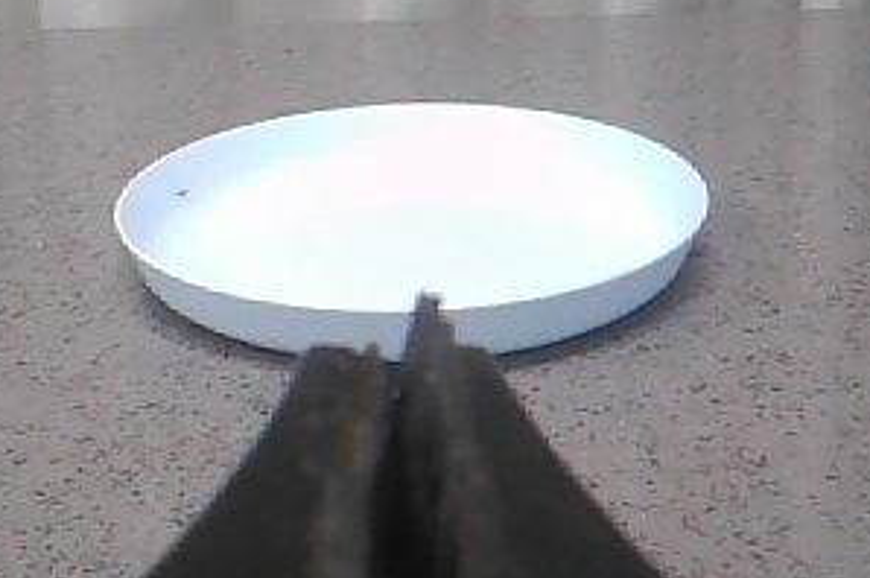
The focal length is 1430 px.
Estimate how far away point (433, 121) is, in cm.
53.4
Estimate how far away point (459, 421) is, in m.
0.10
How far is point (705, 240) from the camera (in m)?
0.46
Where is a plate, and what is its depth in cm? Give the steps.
Pixel: (293, 232)
Edges: (121, 236), (705, 221)
Span in the image = √((705 - 121)² + (236 - 221)²) = 584 px
True span ≈ 17.6 cm
Depth = focal length · true span / span in the image = 1430 · 17.6 / 584 = 43.1 cm
